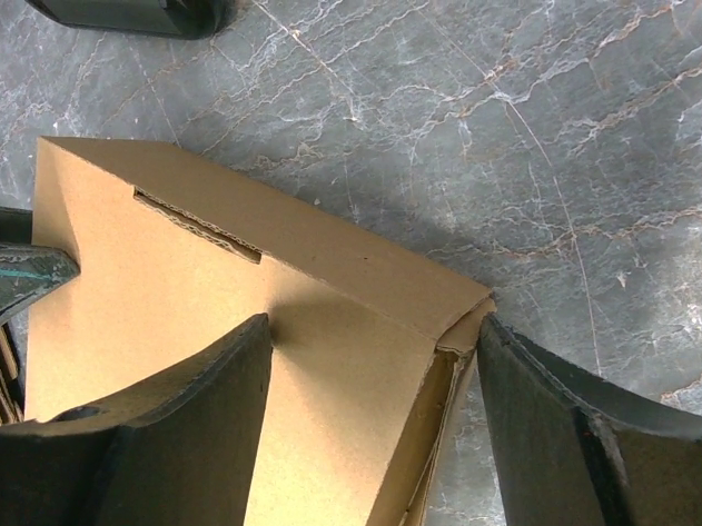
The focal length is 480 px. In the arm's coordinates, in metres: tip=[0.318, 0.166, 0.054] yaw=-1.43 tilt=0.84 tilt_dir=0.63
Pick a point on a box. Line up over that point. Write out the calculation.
Box: pixel (201, 250)
Going straight down, the gripper lands at: (372, 322)
Offset right in the picture ≈ -0.056 m
Offset up in the picture ≈ 0.021 m
Picture right, in the arm's axes = (cos(yaw), sin(yaw)) = (cos(-1.43), sin(-1.43)) = (0.140, -0.990)
Picture up, in the arm's axes = (-sin(yaw), cos(yaw)) = (0.990, 0.140)
Move = offset right · picture right + offset up · picture up = -0.056 · (0.140, -0.990) + 0.021 · (0.990, 0.140) = (0.013, 0.058) m
New position = tip + move = (0.318, 0.166) + (0.013, 0.058) = (0.331, 0.224) m
Length of the move = √(0.013² + 0.058²) = 0.059 m
Lined up already (within 0.02 m)? 0.059 ≥ 0.02, so no
